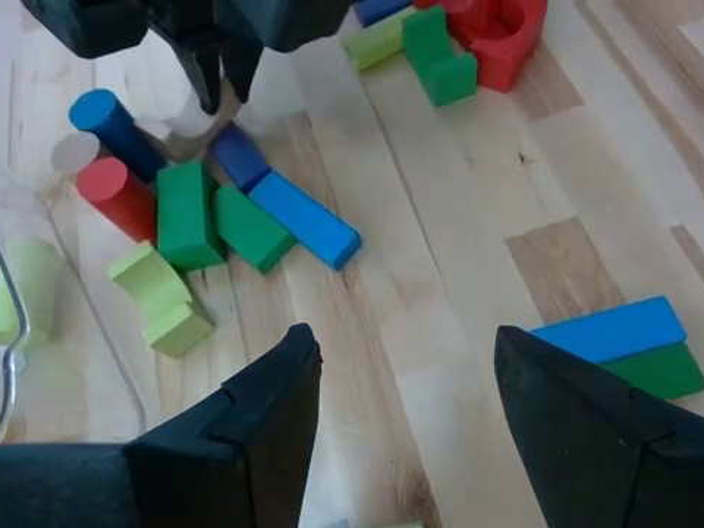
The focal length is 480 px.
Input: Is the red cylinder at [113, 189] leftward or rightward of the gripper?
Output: left
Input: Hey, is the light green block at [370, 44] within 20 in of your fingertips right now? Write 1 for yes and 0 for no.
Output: 1
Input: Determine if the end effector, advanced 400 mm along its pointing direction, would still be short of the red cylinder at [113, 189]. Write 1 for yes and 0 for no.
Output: 0
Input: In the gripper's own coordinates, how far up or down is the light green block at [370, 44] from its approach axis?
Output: 3.6 in up
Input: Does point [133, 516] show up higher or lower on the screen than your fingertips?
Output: lower
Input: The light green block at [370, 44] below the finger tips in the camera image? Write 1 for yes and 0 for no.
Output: 0
